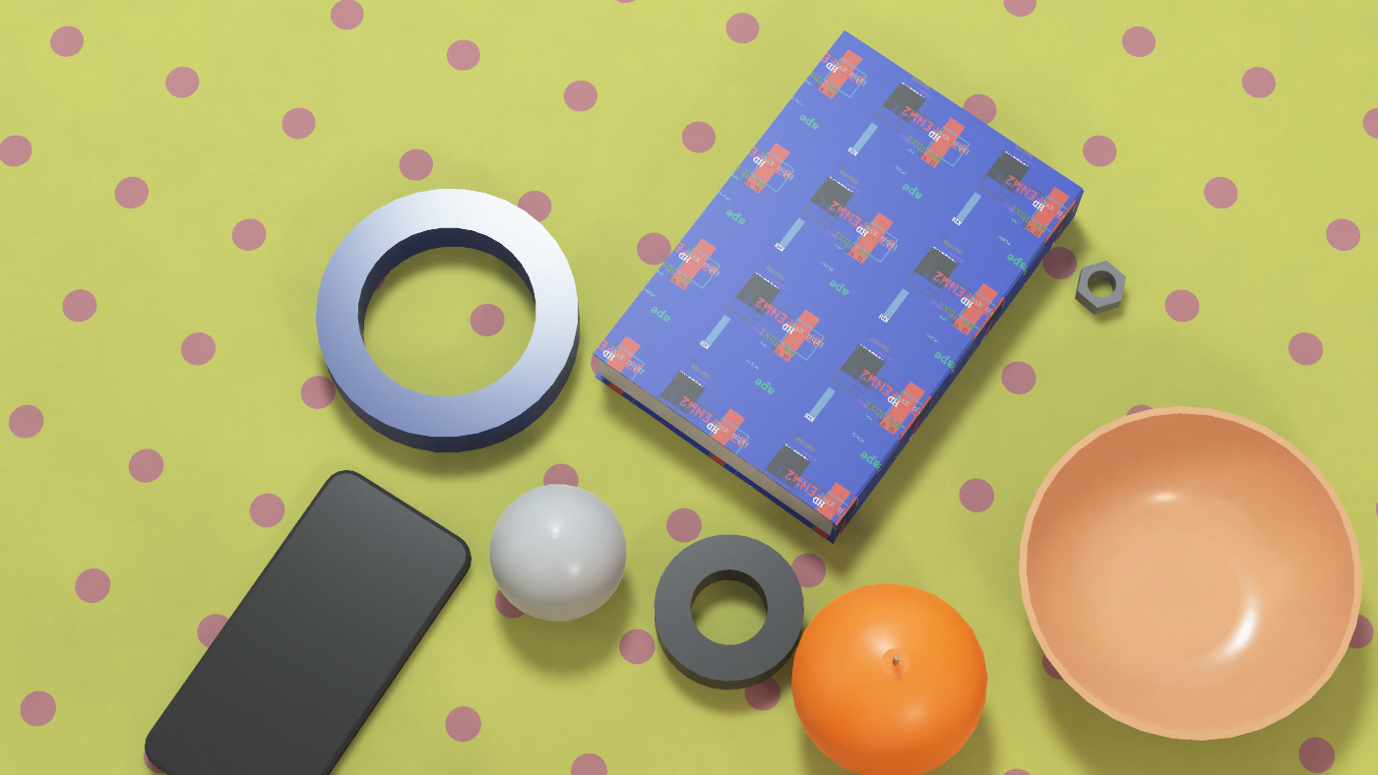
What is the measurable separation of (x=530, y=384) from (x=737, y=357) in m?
0.089

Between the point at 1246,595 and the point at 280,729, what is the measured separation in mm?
407

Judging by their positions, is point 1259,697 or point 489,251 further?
point 489,251

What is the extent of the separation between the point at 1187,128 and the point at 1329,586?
221mm

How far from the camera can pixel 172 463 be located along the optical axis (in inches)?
49.07

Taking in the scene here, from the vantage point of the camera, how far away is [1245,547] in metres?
1.232

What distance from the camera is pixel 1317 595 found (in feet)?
3.960

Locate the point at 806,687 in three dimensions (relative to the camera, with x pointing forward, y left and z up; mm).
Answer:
(1163, -47, -120)

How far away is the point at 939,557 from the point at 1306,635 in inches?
6.11

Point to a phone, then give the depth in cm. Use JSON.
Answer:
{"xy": [313, 638], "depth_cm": 121.6}

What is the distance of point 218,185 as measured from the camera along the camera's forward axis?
1284mm

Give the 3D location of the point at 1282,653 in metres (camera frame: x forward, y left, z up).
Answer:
(1.207, -0.245, -0.110)

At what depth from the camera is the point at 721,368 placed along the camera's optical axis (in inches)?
48.23

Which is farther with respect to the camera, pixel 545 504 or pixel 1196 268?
pixel 1196 268

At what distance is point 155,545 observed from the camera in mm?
1236

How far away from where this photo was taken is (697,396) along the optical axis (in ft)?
4.007

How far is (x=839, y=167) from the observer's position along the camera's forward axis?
1.252m

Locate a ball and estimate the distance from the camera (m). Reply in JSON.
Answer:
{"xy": [557, 553], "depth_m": 1.178}
